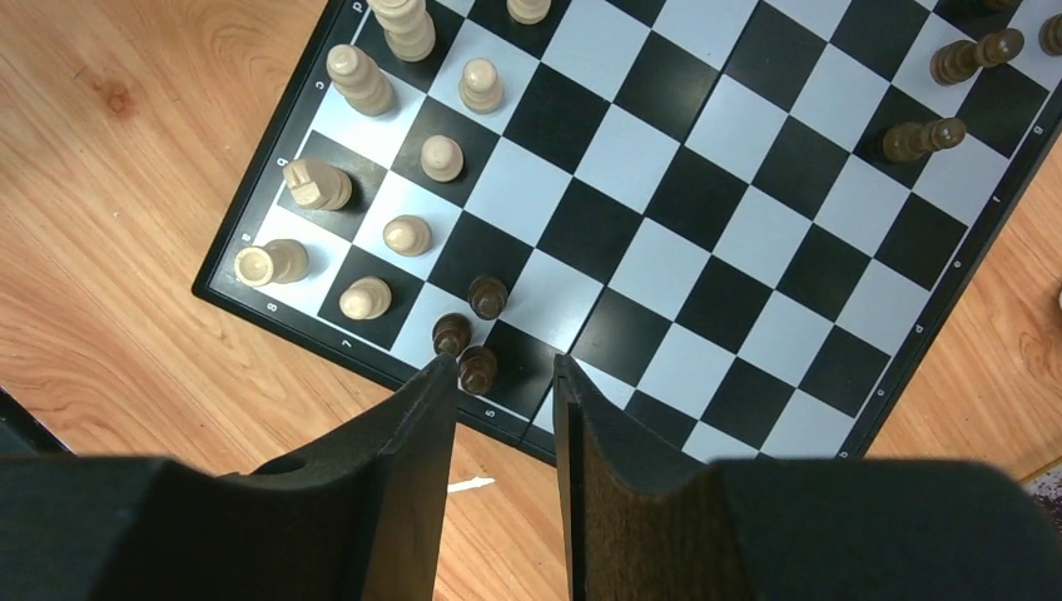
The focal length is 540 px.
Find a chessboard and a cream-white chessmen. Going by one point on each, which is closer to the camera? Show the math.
Chessboard: pixel (739, 259), depth ≈ 21.9 cm
Cream-white chessmen: pixel (481, 93), depth ≈ 18.3 cm
Comparison: 18.3 < 21.9
Closer to the camera: cream-white chessmen
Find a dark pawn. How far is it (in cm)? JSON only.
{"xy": [912, 138], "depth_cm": 20.5}
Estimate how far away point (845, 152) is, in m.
0.22
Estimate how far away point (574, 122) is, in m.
0.21
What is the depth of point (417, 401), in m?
0.10
